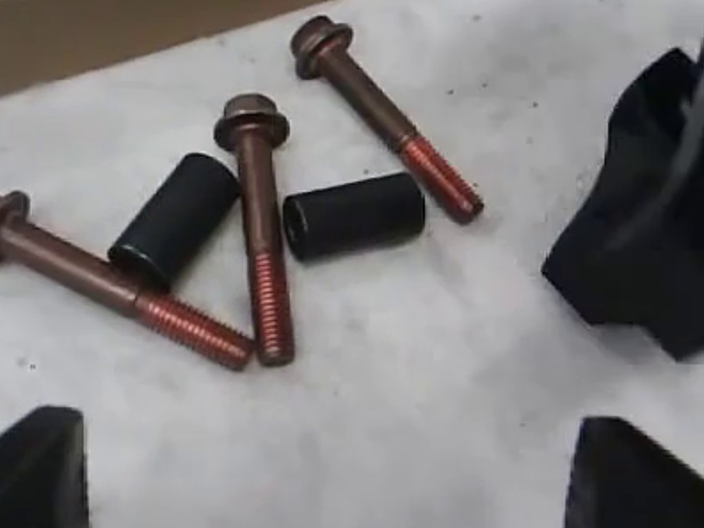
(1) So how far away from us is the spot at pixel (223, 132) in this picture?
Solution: 230 mm from the camera.
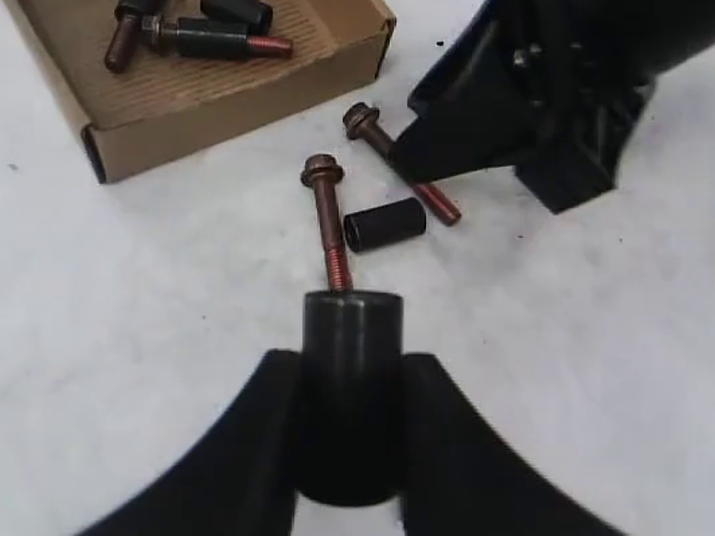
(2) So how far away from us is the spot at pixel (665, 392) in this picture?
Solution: 284 mm from the camera.
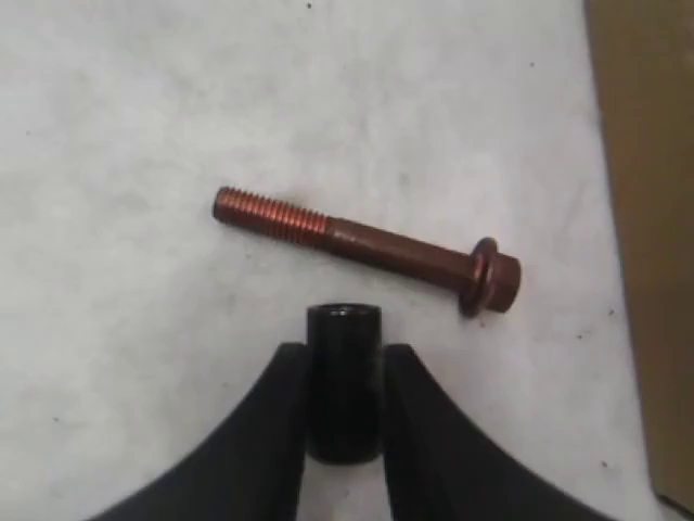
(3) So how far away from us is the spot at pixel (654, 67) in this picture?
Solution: 119 mm from the camera.
